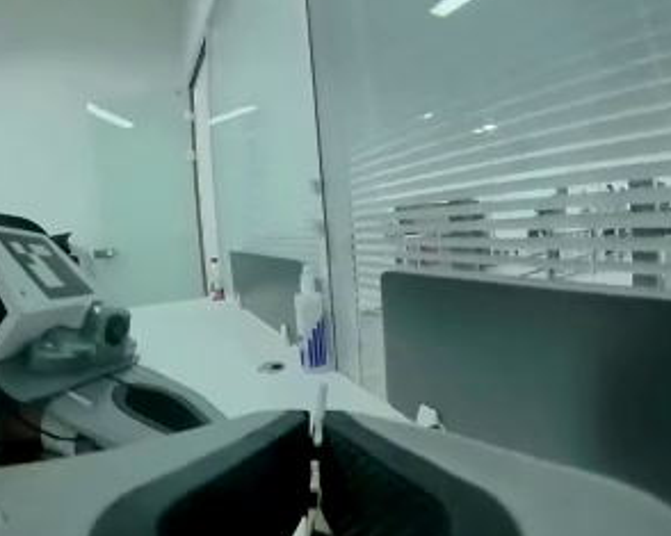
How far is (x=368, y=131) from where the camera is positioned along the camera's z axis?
0.571m

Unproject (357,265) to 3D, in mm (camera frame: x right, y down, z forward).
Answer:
(41, -4, 661)

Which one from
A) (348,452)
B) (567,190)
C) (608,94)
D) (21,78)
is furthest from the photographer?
(21,78)

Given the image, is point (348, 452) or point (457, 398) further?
point (457, 398)

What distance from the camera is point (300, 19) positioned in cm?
69.8

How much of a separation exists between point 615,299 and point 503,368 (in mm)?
149

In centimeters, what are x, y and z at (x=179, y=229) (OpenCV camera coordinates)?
(-124.9, -29.7, 262.1)

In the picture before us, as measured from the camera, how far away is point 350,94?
59.7 cm

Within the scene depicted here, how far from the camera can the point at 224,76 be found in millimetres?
1287

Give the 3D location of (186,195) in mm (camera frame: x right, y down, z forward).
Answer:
(-1193, -572, 2599)

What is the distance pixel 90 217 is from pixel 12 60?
148.9 centimetres

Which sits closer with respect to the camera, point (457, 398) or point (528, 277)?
point (528, 277)

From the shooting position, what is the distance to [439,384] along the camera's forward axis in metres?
0.482

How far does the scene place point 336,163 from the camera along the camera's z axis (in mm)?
669

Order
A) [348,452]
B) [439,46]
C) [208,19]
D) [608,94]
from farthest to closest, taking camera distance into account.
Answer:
[208,19] > [439,46] > [608,94] > [348,452]

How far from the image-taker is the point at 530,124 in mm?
337

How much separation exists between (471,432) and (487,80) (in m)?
0.442

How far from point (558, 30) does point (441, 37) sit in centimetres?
16.6

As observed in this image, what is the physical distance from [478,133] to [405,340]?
0.321m

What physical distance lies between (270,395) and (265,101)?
2.590ft

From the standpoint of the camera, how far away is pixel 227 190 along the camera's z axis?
56.12 inches

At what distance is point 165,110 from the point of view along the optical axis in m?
2.423
